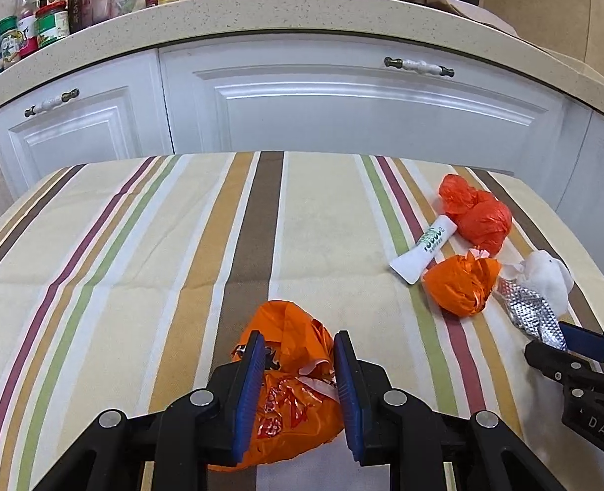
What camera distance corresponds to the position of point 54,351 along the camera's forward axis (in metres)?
0.151

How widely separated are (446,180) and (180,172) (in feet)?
0.955

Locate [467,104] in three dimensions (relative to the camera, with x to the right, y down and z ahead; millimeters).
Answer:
(289, -254, 443)

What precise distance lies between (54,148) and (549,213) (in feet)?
2.521

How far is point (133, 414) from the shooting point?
0.426 ft

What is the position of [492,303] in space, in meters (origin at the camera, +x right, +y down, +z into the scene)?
(0.140, 0.040, 0.191)

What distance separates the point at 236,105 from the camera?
0.425m

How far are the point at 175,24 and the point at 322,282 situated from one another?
39.0 centimetres

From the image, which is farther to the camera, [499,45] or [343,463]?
[499,45]

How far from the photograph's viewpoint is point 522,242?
0.248m

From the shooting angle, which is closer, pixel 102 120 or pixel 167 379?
pixel 167 379

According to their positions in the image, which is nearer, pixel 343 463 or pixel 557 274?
pixel 343 463

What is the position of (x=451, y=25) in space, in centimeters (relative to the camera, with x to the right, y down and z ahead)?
(22.4, -33.8, 33.3)

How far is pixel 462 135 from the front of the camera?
1.580 ft

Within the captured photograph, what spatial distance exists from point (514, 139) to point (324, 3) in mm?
450

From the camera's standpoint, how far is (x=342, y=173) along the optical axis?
0.332m

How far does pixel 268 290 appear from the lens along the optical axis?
20.1 centimetres

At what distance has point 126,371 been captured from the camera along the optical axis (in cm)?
14.9

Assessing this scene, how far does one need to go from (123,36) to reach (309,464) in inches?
20.15

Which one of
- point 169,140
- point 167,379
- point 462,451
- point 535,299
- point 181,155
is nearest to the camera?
point 462,451

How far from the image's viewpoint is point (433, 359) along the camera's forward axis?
160 mm

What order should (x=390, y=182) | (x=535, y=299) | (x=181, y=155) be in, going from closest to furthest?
(x=535, y=299)
(x=390, y=182)
(x=181, y=155)

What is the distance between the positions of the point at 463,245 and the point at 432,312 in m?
0.088
